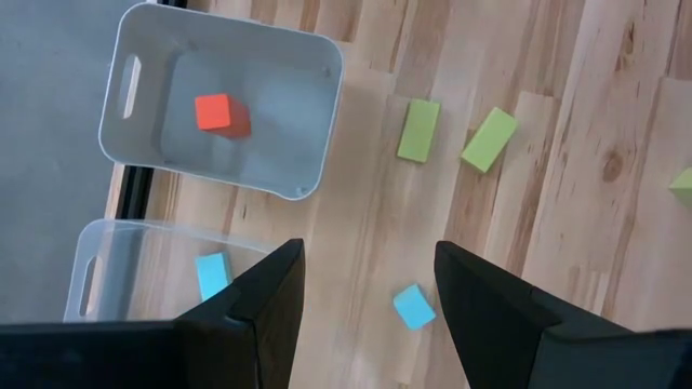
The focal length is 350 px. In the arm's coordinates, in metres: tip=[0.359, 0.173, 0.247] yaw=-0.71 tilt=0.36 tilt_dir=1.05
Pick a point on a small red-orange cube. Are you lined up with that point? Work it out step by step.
Small red-orange cube: at (222, 111)
Where the gripper would land: (376, 218)
Offset right in the image ≈ -0.134 m
Offset up in the image ≈ 0.096 m
Image right, in the arm's axes = (cos(yaw), sin(yaw)) = (cos(-0.71), sin(-0.71)) = (0.758, -0.652)
Image up, in the arm's axes = (-sin(yaw), cos(yaw)) = (0.652, 0.758)
Move = offset right · image right + offset up · image up = -0.134 · (0.758, -0.652) + 0.096 · (0.652, 0.758) = (-0.039, 0.160) m
New position = tip + move = (0.359, 0.173) + (-0.039, 0.160) = (0.320, 0.333) m
Length of the move = √((-0.039)² + 0.160²) = 0.165 m
Lined up (within 0.02 m)? 0.165 ≥ 0.02, so no
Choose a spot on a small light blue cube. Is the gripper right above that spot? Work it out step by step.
Small light blue cube: at (412, 306)
Where the gripper would land: (376, 218)
Offset right in the image ≈ 0.034 m
Offset up in the image ≈ -0.083 m
Image right, in the arm's axes = (cos(yaw), sin(yaw)) = (cos(-0.71), sin(-0.71)) = (0.758, -0.652)
Image up, in the arm's axes = (-sin(yaw), cos(yaw)) = (0.652, 0.758)
Move = offset right · image right + offset up · image up = 0.034 · (0.758, -0.652) + (-0.083) · (0.652, 0.758) = (-0.028, -0.085) m
New position = tip + move = (0.359, 0.173) + (-0.028, -0.085) = (0.331, 0.088) m
Length of the move = √((-0.028)² + (-0.085)²) = 0.089 m
Lined up (within 0.02 m)? 0.089 ≥ 0.02, so no
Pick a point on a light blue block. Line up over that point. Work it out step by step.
Light blue block: at (212, 275)
Where the gripper would land: (376, 218)
Offset right in the image ≈ -0.164 m
Offset up in the image ≈ -0.056 m
Image right, in the arm's axes = (cos(yaw), sin(yaw)) = (cos(-0.71), sin(-0.71)) = (0.758, -0.652)
Image up, in the arm's axes = (-sin(yaw), cos(yaw)) = (0.652, 0.758)
Move = offset right · image right + offset up · image up = -0.164 · (0.758, -0.652) + (-0.056) · (0.652, 0.758) = (-0.161, 0.064) m
New position = tip + move = (0.359, 0.173) + (-0.161, 0.064) = (0.198, 0.237) m
Length of the move = √((-0.161)² + 0.064²) = 0.173 m
Lined up before the move (within 0.02 m)? 0.173 ≥ 0.02, so no
